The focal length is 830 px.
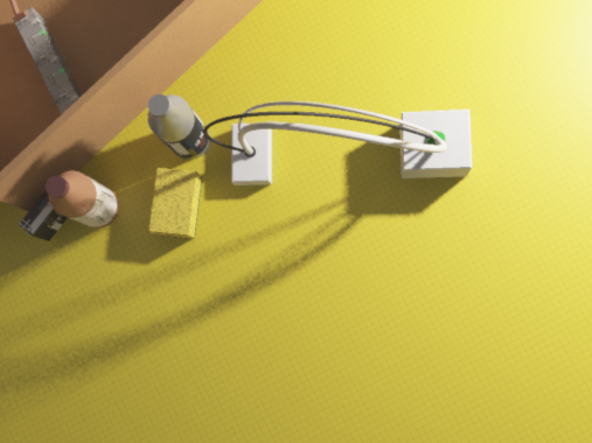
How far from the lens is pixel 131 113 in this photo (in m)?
1.305

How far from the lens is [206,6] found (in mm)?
1207

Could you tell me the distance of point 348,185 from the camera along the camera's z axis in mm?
1284

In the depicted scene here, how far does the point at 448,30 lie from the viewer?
1.305 m

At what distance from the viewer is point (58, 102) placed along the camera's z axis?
4.239 ft

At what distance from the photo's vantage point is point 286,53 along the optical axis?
1.323 metres

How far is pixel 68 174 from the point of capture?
1174mm

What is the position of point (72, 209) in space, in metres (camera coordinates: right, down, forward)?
(-0.319, -0.018, 1.169)

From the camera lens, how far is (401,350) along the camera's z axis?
4.078 feet

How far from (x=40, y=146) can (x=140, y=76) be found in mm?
184

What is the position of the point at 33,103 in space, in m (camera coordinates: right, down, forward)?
(-0.435, -0.196, 1.347)
